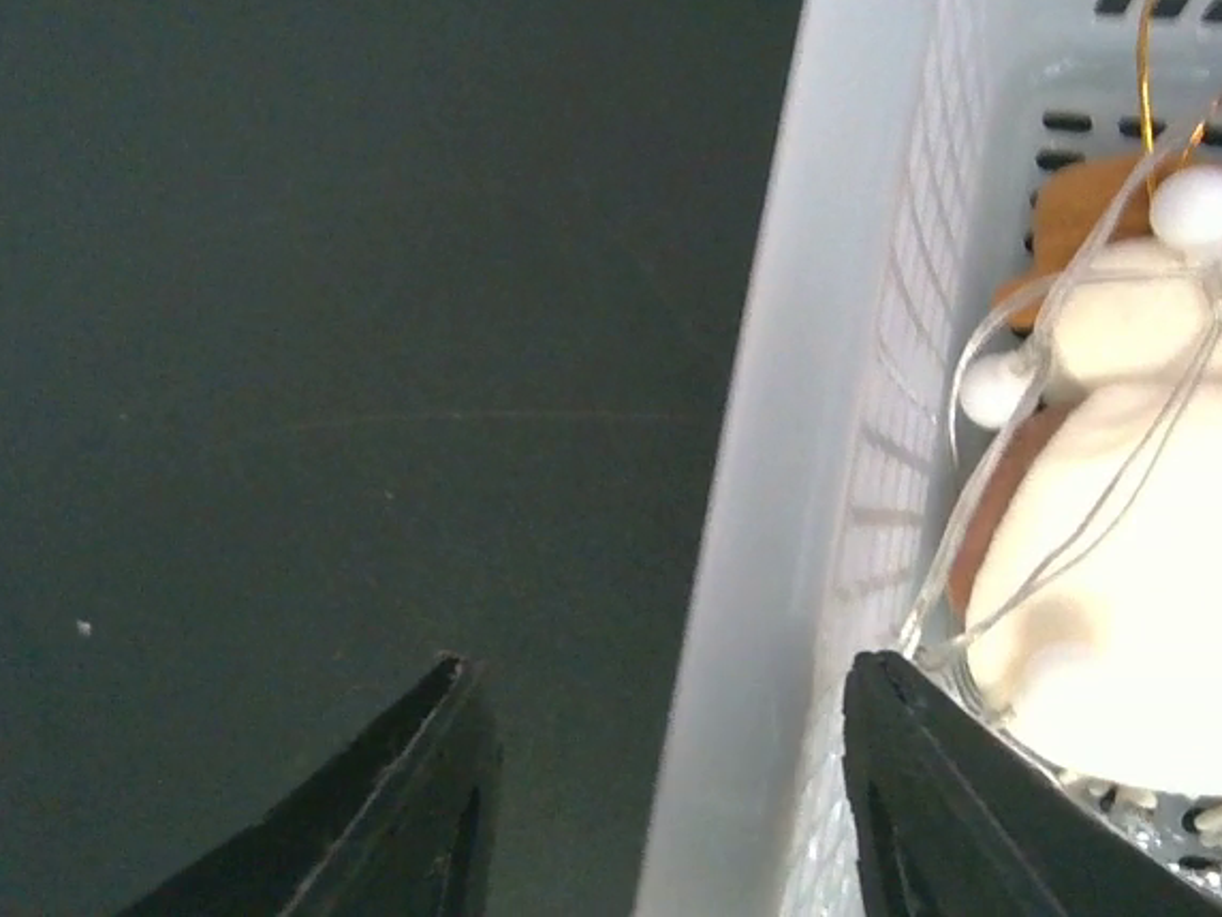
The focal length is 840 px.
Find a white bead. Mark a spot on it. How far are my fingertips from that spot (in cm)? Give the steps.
Where the fingertips would meet: at (673, 697), depth ~ 9.6 cm
White bead: at (1197, 212), depth ~ 15.3 cm
Ahead = object depth - fingertip depth = 15.3 - 9.6 = 5.7 cm
Right of the fingertips ~ 9.9 cm
Down from the fingertips ~ -6.9 cm
Total distance = sqrt(ahead**2 + right**2 + down**2) = sqrt(5.7**2 + 9.9**2 + (-6.9)**2) = 13.3 cm
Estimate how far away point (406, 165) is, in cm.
21.5
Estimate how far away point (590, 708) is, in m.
0.195
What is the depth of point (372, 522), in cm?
20.8
